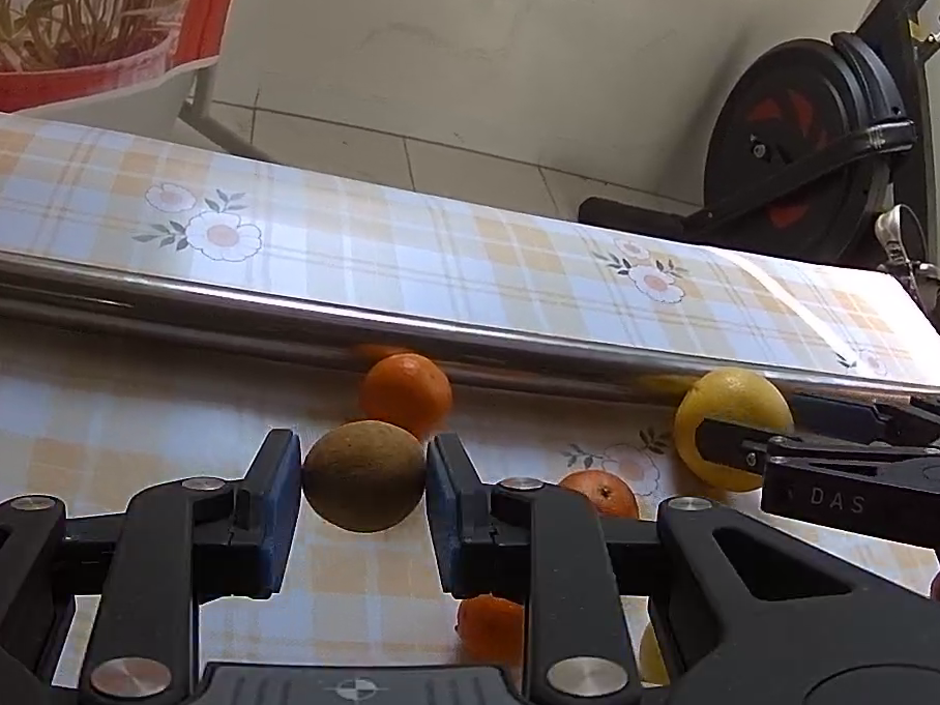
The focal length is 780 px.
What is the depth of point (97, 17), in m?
0.940
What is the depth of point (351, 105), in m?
1.476
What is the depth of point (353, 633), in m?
0.244
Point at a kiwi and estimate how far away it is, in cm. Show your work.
Location: (363, 470)
Endpoints: (363, 420), (363, 531)
Apparent size = 531 - 420 = 111 px
True size ~ 2.1 cm
Depth = focal length * true size / apparent size = 780 * 2.1 / 111 = 14.8 cm
